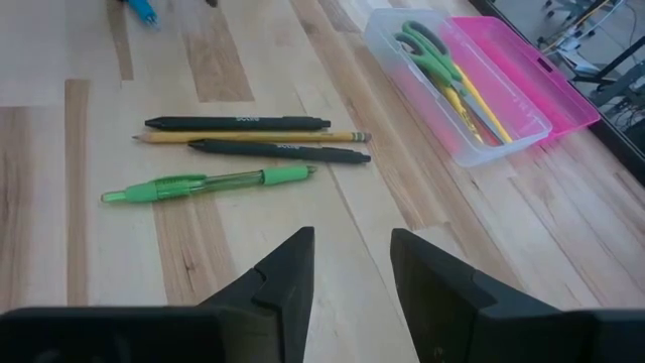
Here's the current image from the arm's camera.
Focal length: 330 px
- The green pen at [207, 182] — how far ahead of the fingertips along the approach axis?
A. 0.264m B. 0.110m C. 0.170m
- B. 0.110m
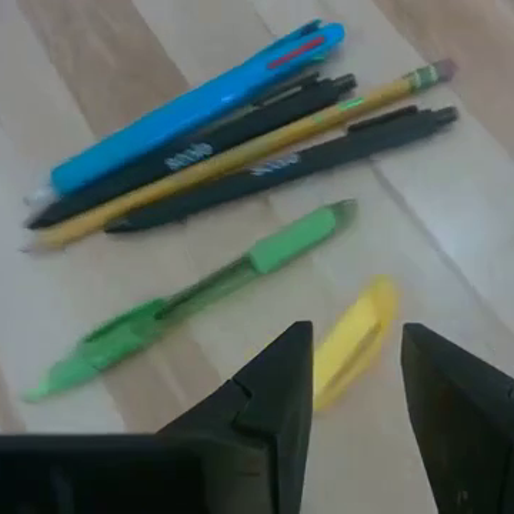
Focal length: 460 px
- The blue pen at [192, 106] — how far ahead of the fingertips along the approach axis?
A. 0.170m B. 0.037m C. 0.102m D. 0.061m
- C. 0.102m
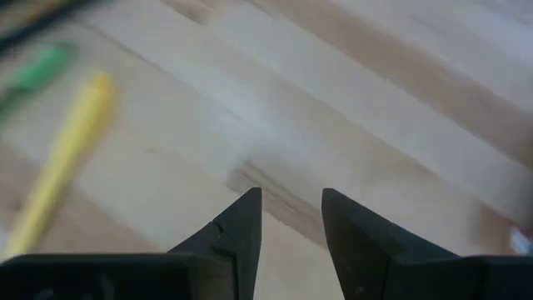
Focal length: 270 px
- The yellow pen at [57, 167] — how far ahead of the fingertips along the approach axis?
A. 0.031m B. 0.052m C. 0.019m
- B. 0.052m
